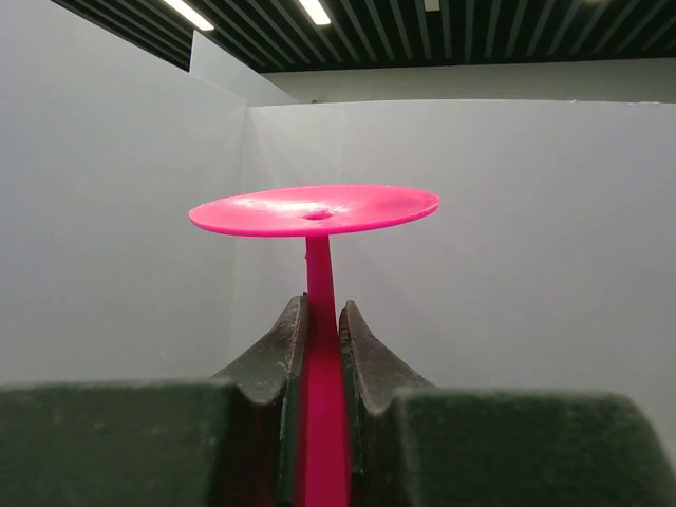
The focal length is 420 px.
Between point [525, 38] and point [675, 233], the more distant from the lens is point [525, 38].
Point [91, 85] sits 23.5 in from the camera.
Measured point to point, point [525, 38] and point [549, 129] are 120.3 in apart.
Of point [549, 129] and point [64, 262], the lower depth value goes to point [64, 262].
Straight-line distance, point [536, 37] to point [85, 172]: 138.0 in.
